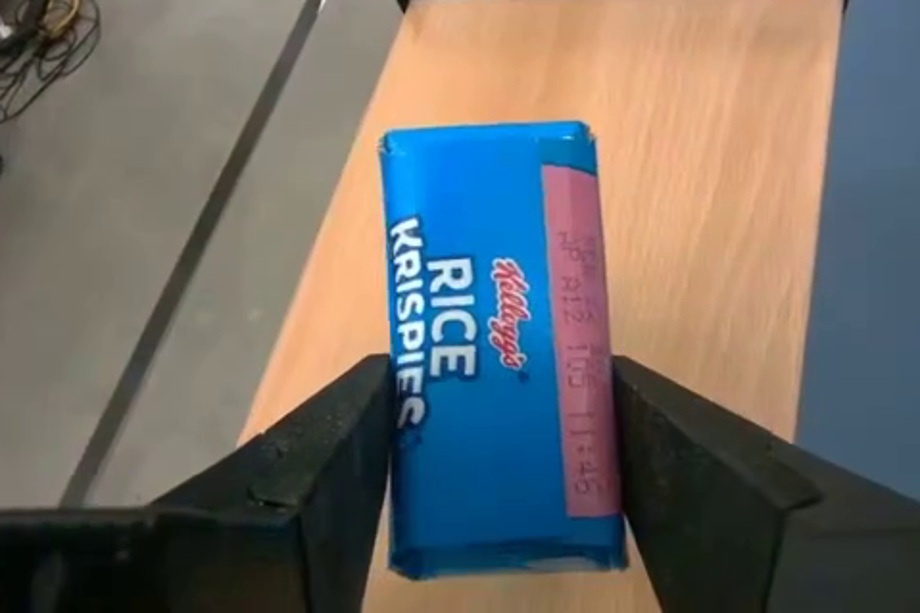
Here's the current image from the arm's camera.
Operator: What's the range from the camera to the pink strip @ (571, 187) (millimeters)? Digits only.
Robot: 101
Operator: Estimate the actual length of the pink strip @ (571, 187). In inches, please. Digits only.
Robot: 2.1
